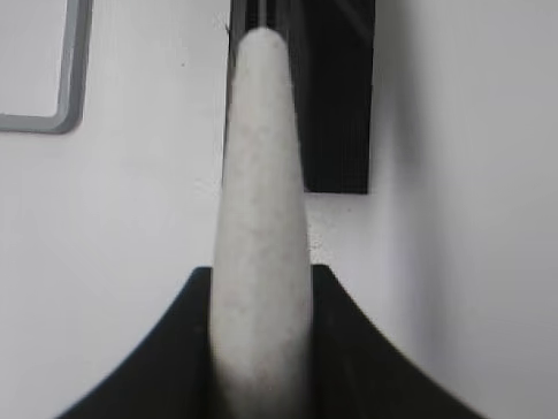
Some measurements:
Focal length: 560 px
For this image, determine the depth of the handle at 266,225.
102 mm
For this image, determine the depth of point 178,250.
316 mm
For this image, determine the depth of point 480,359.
292 mm
